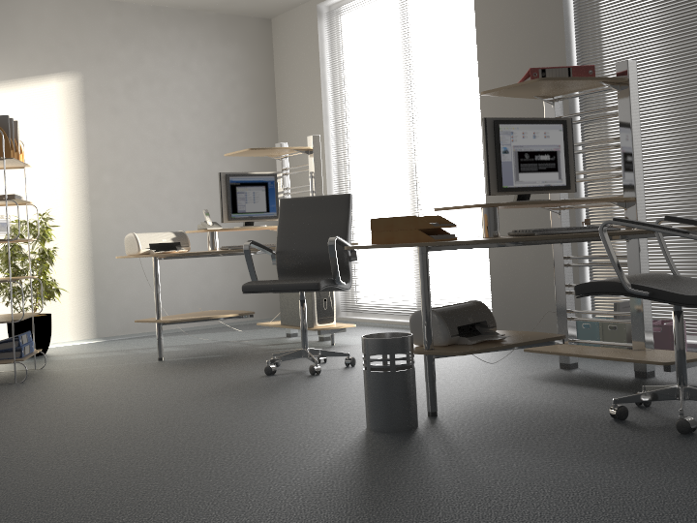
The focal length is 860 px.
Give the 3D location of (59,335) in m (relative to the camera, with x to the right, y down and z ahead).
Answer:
(-2.43, 0.62, 7.20)

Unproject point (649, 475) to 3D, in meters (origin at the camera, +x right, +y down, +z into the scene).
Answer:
(0.91, 0.64, 2.65)

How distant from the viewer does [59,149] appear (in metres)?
7.21

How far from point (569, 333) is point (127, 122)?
459 cm

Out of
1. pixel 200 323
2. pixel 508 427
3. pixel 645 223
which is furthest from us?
pixel 200 323

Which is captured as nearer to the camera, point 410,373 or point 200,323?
point 410,373

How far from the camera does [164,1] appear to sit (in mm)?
7618

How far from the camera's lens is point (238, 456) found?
3.13 meters

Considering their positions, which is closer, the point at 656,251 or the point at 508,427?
the point at 508,427

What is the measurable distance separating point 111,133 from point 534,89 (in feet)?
14.4

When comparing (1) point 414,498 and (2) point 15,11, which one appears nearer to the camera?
(1) point 414,498

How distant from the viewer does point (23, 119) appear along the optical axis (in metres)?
7.03

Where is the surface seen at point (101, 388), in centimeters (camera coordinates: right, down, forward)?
(-139, 72, 483)

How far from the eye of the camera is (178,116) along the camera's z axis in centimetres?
785

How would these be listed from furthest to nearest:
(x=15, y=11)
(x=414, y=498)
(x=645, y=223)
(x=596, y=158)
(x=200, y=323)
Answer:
(x=200, y=323) > (x=15, y=11) > (x=596, y=158) > (x=645, y=223) > (x=414, y=498)

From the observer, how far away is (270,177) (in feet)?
21.4

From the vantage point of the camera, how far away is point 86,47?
7.35 meters

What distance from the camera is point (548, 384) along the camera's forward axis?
167 inches

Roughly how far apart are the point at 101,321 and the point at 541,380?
4354 mm

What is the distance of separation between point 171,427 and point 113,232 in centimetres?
413

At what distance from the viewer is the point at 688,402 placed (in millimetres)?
3656

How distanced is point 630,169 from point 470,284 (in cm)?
241

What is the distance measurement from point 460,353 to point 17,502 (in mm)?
1737
